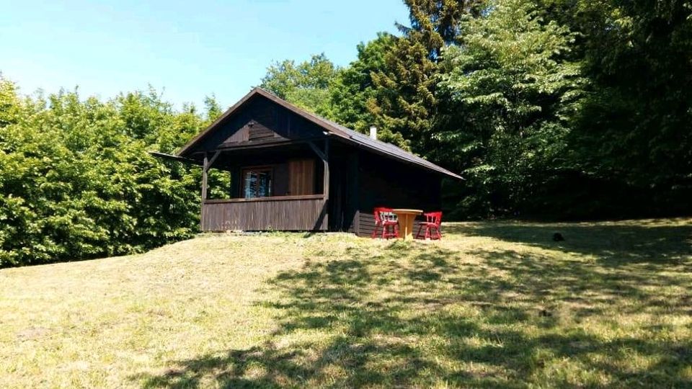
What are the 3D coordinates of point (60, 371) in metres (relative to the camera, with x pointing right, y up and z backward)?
(-2.94, -1.82, -4.96)

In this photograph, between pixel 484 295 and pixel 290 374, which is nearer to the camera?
pixel 290 374

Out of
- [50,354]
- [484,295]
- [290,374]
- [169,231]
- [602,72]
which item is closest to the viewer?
[290,374]

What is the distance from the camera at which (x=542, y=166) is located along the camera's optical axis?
25.0 metres

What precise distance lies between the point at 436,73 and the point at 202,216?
19.5m

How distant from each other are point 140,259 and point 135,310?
21.8 feet

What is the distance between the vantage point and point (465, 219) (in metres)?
29.5

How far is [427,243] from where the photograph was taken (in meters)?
13.9

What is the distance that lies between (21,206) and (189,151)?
227 inches

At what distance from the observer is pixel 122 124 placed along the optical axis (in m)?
21.5

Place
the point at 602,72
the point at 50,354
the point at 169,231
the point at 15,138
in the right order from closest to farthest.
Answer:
the point at 50,354
the point at 602,72
the point at 15,138
the point at 169,231

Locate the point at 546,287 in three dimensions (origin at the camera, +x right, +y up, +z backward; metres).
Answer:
(3.27, -1.52, -7.86)

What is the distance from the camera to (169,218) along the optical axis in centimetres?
2212

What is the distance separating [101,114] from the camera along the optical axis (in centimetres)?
2280

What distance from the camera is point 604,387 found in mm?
3719

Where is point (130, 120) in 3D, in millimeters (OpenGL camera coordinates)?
(-10201, 3503, -22812)

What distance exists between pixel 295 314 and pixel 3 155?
13.4 metres

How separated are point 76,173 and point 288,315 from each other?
1430cm

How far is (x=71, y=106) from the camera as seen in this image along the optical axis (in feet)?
77.9

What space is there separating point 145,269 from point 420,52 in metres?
24.9

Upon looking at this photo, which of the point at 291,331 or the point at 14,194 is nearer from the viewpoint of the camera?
the point at 291,331

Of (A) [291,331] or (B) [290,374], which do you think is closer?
(B) [290,374]

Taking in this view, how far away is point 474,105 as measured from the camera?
94.9ft
